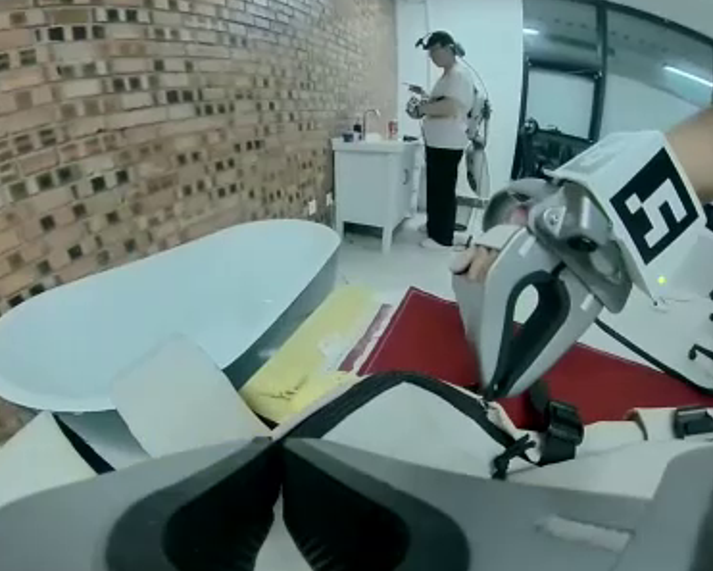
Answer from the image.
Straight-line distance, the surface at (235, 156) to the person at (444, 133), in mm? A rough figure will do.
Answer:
Close to 1537 millimetres.
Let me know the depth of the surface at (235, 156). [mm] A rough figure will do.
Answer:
It's about 1196 millimetres away.
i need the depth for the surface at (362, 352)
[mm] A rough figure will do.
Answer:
It's roughly 329 millimetres from the lens.
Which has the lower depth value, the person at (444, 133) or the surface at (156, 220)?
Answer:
The surface at (156, 220) is closer to the camera.
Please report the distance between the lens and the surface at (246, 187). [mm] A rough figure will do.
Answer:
Estimated at 1325 millimetres.
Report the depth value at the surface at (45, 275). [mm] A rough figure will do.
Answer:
Looks like 538 millimetres.
